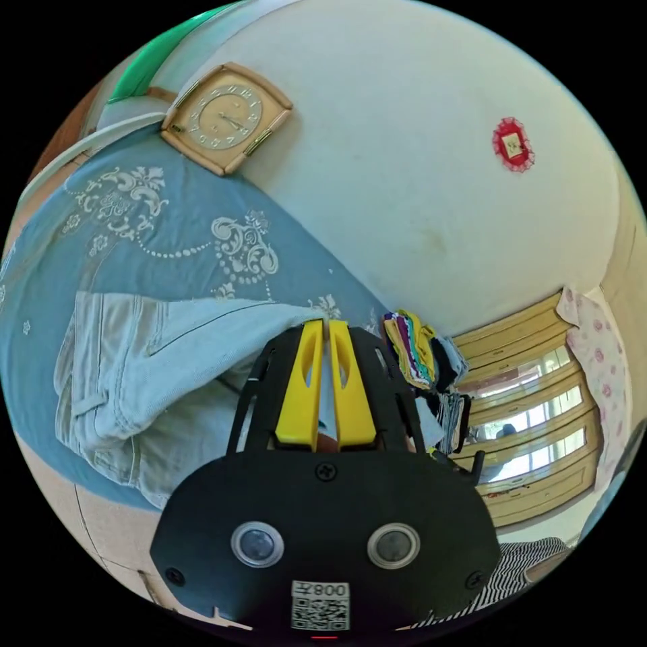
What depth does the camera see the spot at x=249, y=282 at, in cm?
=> It's 56.0 centimetres away.
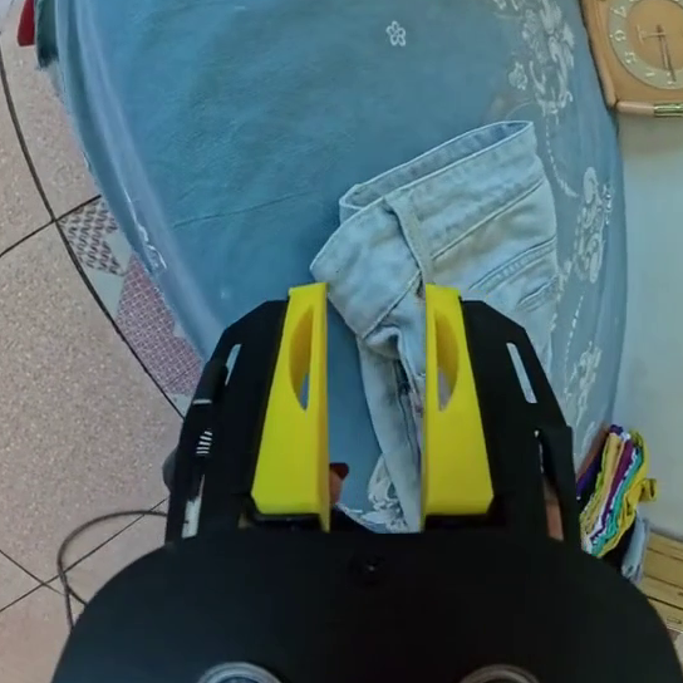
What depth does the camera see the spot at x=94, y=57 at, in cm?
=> It's 15.1 centimetres away.
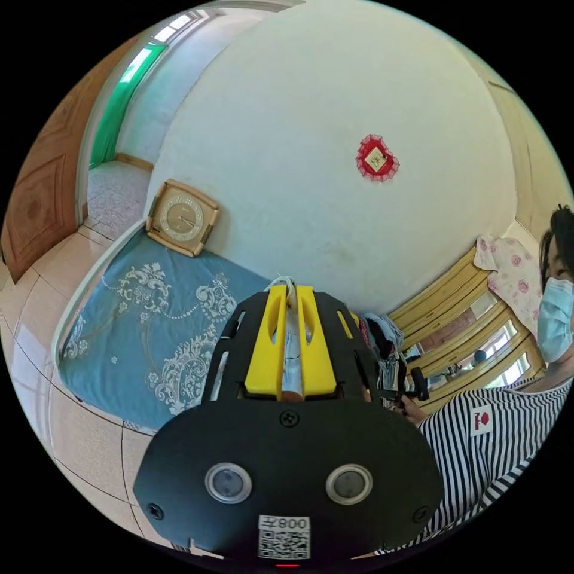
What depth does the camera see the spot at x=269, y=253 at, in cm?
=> It's 129.6 centimetres away.
